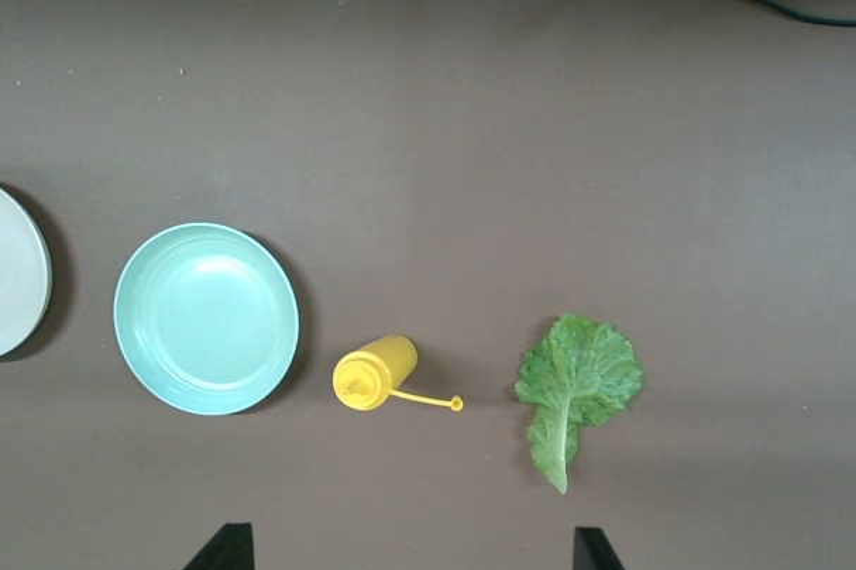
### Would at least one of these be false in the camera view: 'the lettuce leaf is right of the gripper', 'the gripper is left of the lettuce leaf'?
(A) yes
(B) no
(B)

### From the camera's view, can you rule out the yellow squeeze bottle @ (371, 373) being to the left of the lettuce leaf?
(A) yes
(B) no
(B)

